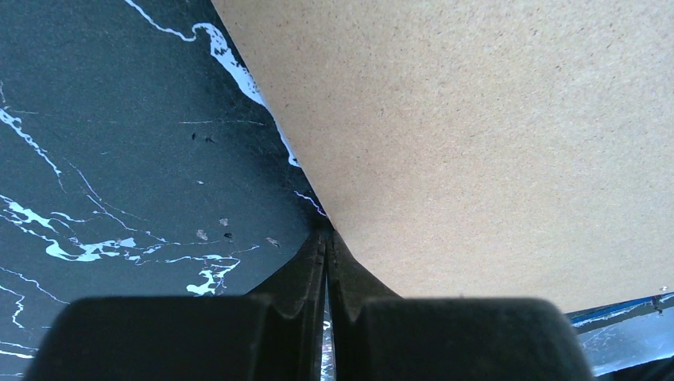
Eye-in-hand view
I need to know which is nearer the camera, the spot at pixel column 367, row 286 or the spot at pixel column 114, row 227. The spot at pixel column 367, row 286.
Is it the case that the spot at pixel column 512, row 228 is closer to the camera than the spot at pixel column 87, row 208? No.
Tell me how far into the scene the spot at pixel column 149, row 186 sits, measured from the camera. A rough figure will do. 4 inches.
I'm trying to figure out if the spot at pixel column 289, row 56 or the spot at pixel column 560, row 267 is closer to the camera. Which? The spot at pixel column 289, row 56.
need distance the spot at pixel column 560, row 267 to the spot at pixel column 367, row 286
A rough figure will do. 7 inches.
